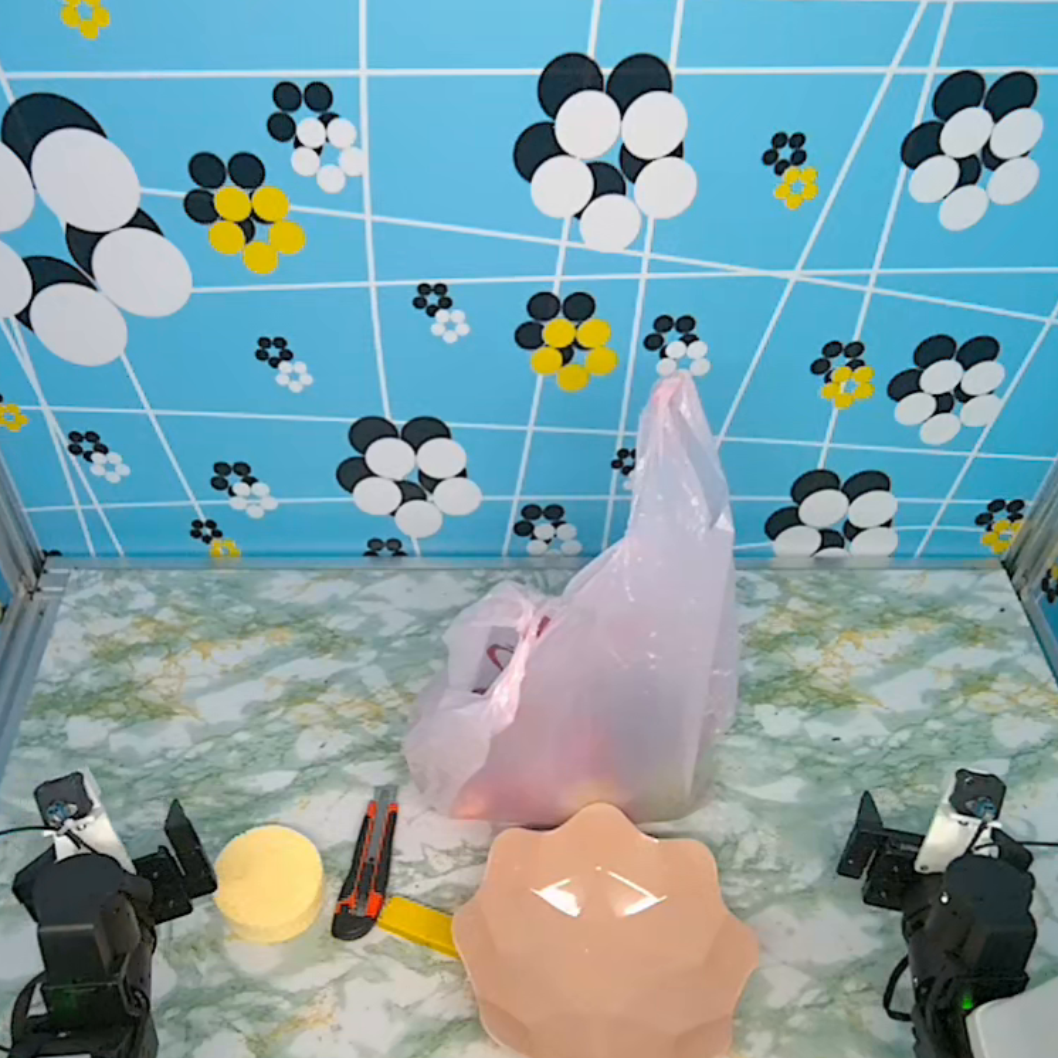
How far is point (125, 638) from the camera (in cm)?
116.2
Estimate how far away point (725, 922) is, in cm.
89.5
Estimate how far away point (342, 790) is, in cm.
103.9
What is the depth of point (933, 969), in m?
0.761
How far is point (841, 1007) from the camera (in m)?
0.893
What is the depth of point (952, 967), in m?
0.744
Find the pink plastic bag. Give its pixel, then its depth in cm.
(602, 689), 90.1 cm
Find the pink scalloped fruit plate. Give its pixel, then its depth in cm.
(599, 949), 92.7 cm
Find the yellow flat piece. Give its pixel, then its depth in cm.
(410, 921), 93.8 cm
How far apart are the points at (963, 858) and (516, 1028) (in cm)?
37.0
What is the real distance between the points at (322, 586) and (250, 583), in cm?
8.5
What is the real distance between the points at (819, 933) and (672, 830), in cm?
15.8
